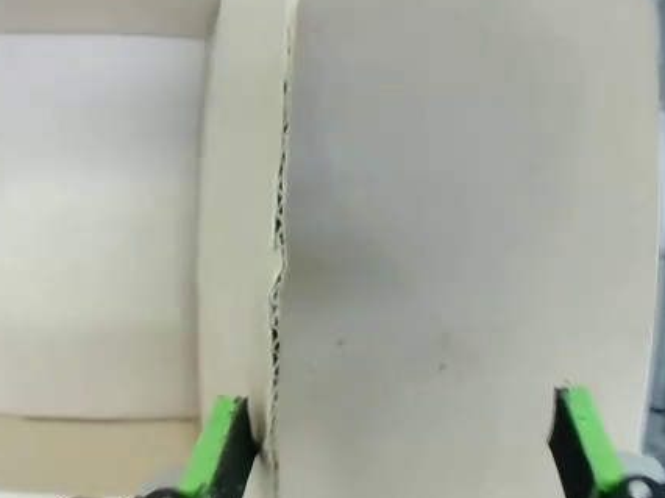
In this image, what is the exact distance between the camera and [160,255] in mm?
338

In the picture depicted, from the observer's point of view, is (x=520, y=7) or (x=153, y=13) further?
(x=520, y=7)

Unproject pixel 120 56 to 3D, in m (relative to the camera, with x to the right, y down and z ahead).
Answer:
(-0.130, -0.115, 0.313)

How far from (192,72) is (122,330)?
0.538 feet

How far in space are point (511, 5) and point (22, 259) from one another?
37.7 centimetres

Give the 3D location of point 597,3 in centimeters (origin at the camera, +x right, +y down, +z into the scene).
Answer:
(21.3, -20.2, 39.5)

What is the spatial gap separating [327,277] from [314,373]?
0.067 m

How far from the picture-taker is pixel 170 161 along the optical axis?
0.332 m

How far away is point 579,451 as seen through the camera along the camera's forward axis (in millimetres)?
110

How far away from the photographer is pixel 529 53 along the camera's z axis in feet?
1.263

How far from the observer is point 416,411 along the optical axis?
1.310ft

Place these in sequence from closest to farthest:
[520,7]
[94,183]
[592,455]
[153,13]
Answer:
1. [592,455]
2. [153,13]
3. [94,183]
4. [520,7]

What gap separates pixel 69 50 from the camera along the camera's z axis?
0.997ft

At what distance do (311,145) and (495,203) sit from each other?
0.459ft

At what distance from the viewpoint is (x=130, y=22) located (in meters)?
0.286

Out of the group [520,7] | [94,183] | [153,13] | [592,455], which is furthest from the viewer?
[520,7]

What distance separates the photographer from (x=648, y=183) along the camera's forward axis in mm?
429

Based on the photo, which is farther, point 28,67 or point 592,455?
point 28,67

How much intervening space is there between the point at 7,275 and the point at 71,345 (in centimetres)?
6.0

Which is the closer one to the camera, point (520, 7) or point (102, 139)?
point (102, 139)

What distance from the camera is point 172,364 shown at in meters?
0.349

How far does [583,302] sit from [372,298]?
0.182 metres

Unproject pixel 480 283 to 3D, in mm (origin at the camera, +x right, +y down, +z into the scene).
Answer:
(106, 25, 397)
